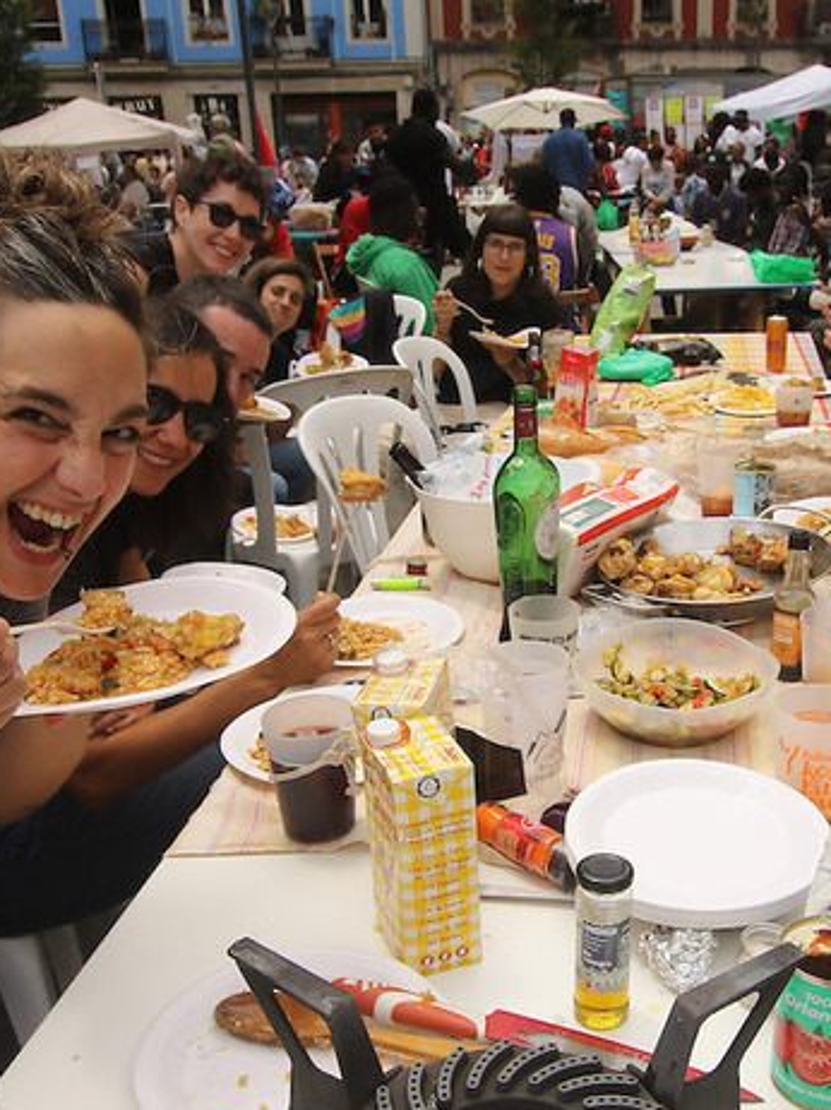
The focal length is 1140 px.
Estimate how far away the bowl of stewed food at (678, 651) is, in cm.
209.2
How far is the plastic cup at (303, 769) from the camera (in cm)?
171.2
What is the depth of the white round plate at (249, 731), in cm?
199.1
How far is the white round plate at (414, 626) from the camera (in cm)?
254.7
